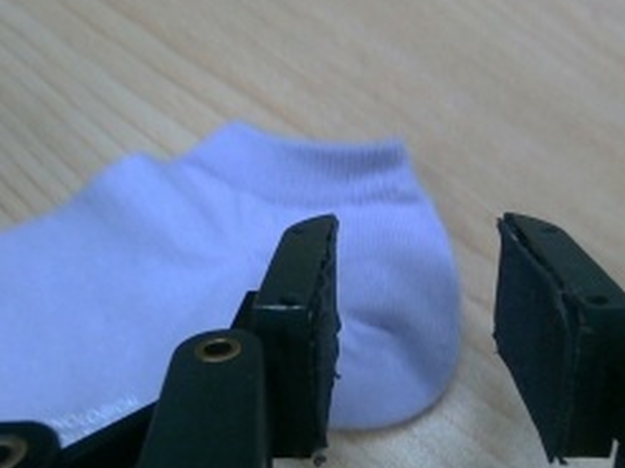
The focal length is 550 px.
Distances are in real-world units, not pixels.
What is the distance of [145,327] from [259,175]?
5.1 cm

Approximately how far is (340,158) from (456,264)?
0.147 ft

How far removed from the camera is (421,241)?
0.134m

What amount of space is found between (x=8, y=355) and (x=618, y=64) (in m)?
0.189

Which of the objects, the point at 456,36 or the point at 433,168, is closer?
the point at 433,168

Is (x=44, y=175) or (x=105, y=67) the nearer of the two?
(x=44, y=175)

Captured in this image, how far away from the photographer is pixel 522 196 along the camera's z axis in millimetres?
145

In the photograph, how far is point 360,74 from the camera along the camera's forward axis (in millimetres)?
175

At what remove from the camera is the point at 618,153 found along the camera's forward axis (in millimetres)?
147

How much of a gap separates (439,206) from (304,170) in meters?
0.038

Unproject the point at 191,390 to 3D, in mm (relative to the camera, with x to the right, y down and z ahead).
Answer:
(-13, 17, 63)

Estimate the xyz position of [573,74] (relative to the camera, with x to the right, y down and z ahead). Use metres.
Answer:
(0.082, -0.050, 0.164)

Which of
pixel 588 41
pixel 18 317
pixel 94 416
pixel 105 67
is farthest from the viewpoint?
pixel 105 67

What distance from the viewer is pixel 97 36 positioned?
0.201m

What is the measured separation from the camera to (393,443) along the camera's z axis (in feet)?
0.390

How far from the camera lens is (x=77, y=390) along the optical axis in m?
0.130

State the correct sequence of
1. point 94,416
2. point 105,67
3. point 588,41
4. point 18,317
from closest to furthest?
point 94,416
point 18,317
point 588,41
point 105,67

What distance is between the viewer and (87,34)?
0.202 meters

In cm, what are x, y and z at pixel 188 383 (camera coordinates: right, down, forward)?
(-1.4, 1.7, 6.4)

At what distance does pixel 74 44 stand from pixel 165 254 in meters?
0.100

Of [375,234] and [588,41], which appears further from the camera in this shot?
[588,41]

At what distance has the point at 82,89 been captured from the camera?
18.8 centimetres

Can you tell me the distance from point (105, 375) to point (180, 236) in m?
0.038
